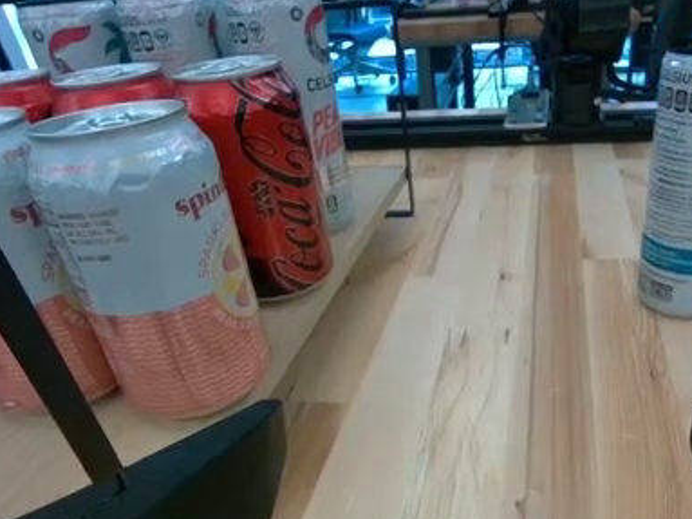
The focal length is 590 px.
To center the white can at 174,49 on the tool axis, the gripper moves 6.8 inches to the left and 3.7 inches up.
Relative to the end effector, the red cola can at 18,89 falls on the left.
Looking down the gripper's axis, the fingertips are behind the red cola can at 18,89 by 8.6 inches.
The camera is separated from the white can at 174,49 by 14.0 inches.
